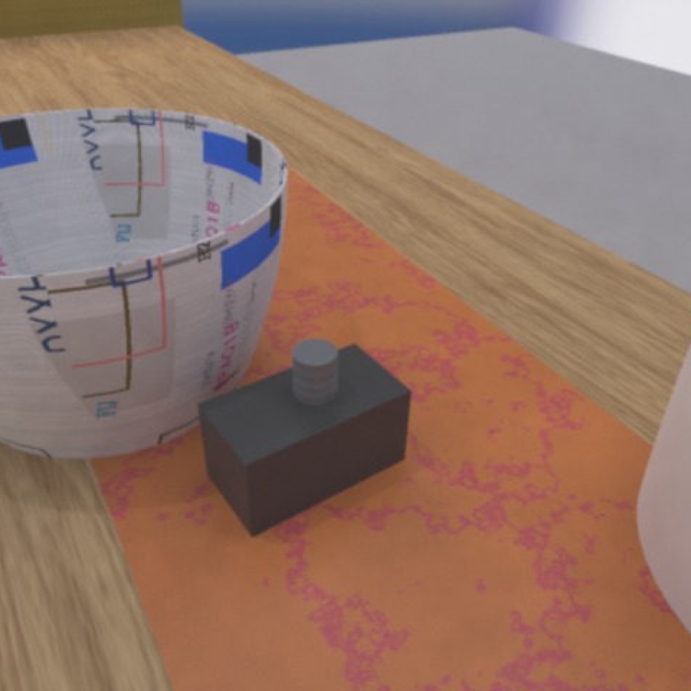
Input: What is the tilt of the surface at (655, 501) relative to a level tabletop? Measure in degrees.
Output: 88
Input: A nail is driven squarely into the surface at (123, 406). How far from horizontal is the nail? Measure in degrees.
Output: 16
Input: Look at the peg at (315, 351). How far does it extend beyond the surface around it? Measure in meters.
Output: 0.020
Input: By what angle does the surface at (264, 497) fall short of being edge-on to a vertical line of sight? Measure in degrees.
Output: 0
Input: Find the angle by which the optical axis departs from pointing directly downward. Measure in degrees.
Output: 54
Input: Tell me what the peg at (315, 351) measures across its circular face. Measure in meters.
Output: 0.018
